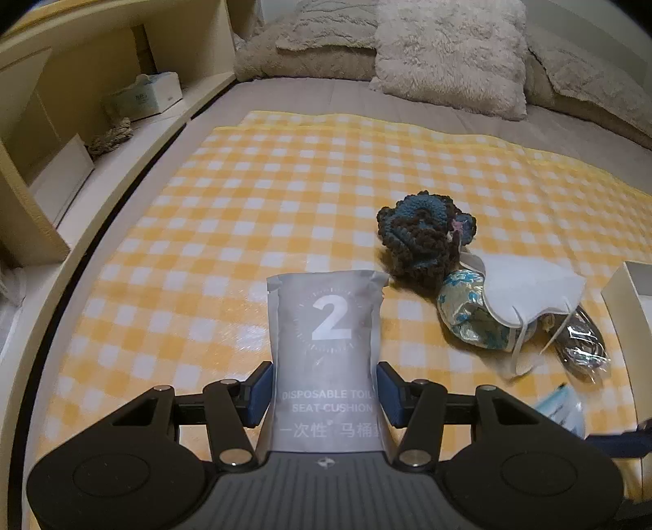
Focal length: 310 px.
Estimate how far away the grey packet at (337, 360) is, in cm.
15.4
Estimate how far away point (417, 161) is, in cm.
37.6
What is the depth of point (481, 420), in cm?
7.1
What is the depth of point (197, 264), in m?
0.25
